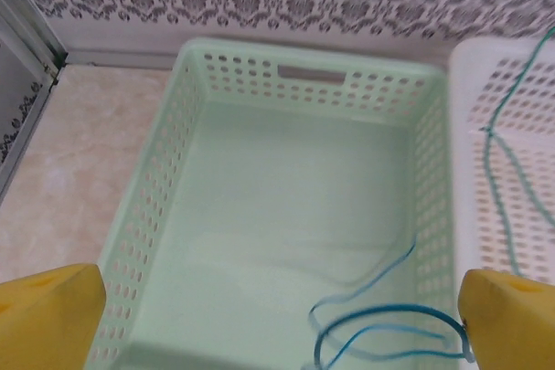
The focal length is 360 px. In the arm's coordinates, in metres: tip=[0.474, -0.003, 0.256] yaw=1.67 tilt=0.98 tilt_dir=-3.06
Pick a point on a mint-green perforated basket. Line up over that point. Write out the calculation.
Mint-green perforated basket: pixel (307, 78)
Where the gripper would land: (270, 337)
Gap right in the picture ≈ 0.031 m
Gap up in the picture ≈ 0.230 m
Picture right, in the arm's axes = (cos(yaw), sin(yaw)) = (cos(1.67), sin(1.67)) = (-0.099, 0.995)
Picture up, in the arm's axes = (-sin(yaw), cos(yaw)) = (-0.995, -0.099)
Move = gap right × picture right + gap up × picture up = 0.031 × (-0.099, 0.995) + 0.230 × (-0.995, -0.099) = (-0.232, 0.008) m
Target = tip + move = (0.474, -0.003) + (-0.232, 0.008) = (0.242, 0.005) m
Length of the move = √((-0.232)² + 0.008²) = 0.232 m
Already lined up (within 0.02 m)? 0.232 ≥ 0.02, so no
